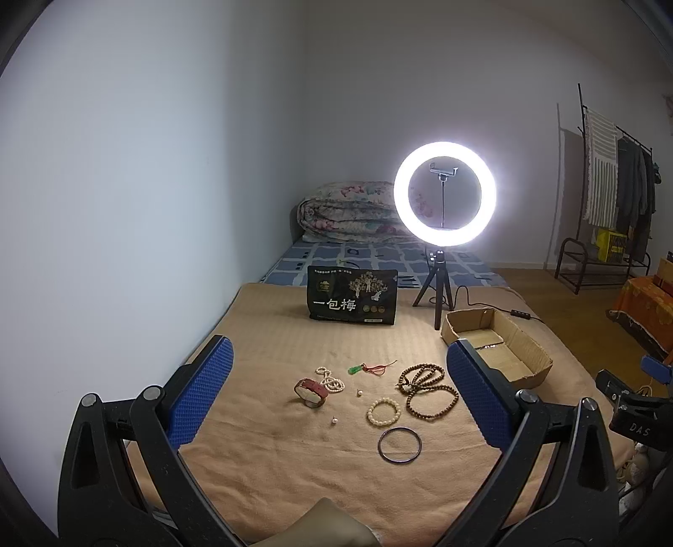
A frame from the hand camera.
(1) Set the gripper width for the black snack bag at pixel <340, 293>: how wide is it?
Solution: Close to 14.0 cm.
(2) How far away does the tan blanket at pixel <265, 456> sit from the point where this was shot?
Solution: Maybe 30.9 cm.
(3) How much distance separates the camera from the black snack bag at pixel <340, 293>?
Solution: Approximately 67.3 cm.
